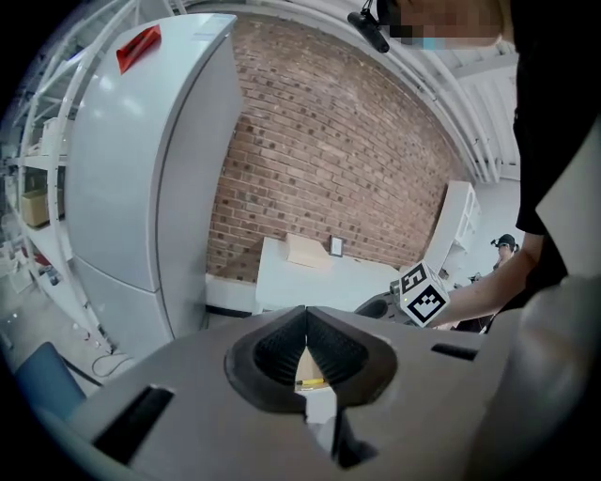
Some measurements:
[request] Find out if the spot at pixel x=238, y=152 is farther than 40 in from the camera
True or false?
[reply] False.
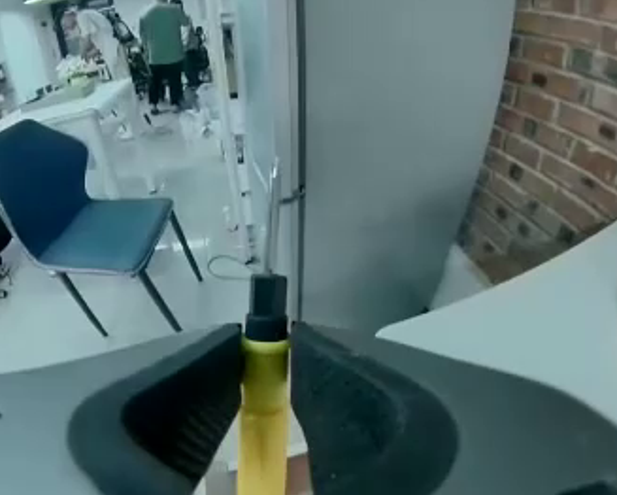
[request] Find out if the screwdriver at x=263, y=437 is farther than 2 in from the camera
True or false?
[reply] True.
